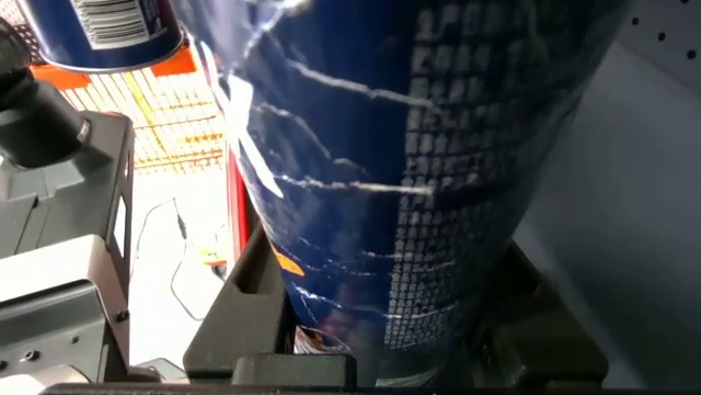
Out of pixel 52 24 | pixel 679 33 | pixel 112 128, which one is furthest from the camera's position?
pixel 112 128

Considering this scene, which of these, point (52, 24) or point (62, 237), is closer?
point (52, 24)

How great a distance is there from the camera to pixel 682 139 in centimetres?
21.7

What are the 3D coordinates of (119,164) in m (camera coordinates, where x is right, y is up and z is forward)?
(-0.280, 0.038, 0.442)

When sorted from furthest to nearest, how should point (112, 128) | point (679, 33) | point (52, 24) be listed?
1. point (112, 128)
2. point (679, 33)
3. point (52, 24)

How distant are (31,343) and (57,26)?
0.301m

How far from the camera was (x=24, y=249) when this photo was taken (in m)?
0.355

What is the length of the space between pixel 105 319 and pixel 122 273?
0.053 meters

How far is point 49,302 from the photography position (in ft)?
1.072

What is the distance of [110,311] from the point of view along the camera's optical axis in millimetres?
345

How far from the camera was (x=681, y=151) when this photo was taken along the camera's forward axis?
8.38 inches

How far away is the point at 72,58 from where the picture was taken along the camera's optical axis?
176mm

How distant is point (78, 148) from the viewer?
439mm

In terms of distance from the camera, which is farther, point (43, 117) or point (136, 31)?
point (43, 117)

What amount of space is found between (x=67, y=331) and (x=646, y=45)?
0.518m

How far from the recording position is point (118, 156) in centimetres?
44.8

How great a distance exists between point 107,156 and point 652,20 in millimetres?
539

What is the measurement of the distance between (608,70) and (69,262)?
488mm

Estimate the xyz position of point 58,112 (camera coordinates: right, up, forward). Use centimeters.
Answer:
(-33.5, 9.6, 41.7)

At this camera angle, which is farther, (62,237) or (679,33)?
(62,237)

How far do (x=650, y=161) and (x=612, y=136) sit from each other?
2.7 cm

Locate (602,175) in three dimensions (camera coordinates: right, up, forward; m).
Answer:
(0.156, 0.013, 0.221)

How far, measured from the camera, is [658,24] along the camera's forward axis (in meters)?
0.233
